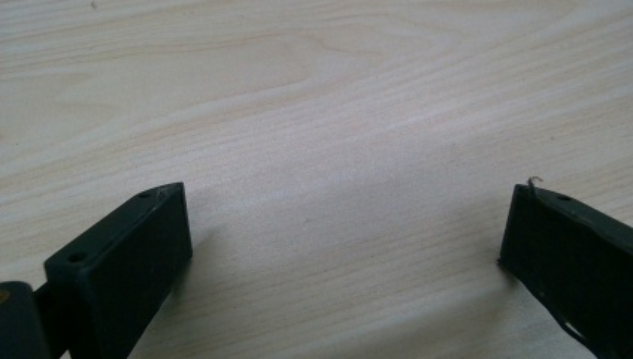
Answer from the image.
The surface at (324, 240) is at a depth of 10.0 centimeters.
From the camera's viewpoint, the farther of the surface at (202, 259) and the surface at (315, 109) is the surface at (315, 109).
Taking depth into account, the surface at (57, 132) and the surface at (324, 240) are 10.7 centimeters apart.
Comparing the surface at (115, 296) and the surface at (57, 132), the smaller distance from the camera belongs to the surface at (115, 296).
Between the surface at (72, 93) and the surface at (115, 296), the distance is 10.6 centimeters.
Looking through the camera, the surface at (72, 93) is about 12.8 centimeters away.
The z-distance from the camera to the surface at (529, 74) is 13.0 centimeters.
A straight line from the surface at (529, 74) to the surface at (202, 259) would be 14.2 centimeters long.
